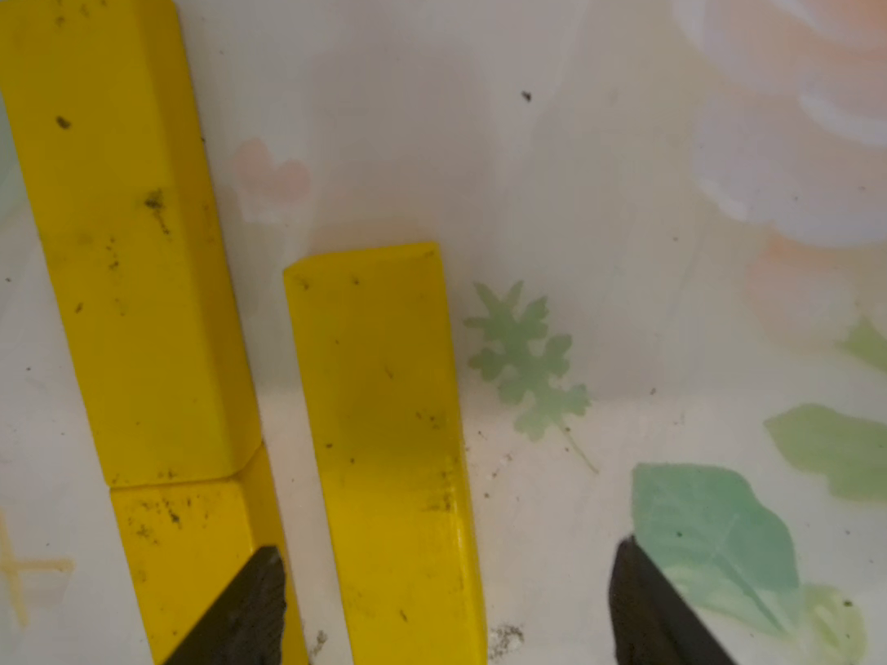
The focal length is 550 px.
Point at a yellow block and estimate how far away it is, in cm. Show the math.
Pixel: (369, 299)
Opposite edges: (320, 477), (464, 459)
Apparent size = √((464 − 320)² + (477 − 459)²) = 145 px
True size ≈ 3.0 cm
Depth = focal length × true size / apparent size = 550 × 3.0 / 145 = 11.4 cm
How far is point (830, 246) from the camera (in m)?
0.11
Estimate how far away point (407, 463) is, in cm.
11.2
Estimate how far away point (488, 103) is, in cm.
11.1
